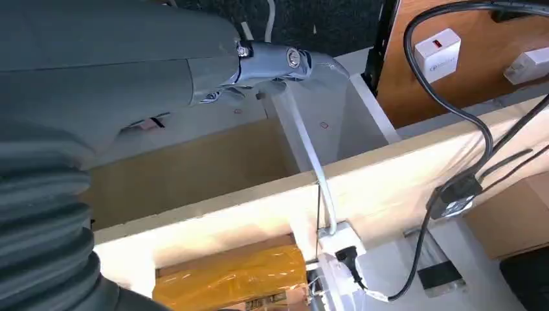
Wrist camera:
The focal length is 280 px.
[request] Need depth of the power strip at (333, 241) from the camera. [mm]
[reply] Measured from the camera, the power strip at (333, 241) is 534 mm away.
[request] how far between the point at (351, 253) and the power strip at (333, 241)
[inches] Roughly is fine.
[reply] The 3D distance between the point at (351, 253) and the power strip at (333, 241) comes to 2 in.
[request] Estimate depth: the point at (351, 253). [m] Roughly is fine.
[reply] The distance from the camera to the point at (351, 253) is 0.56 m.
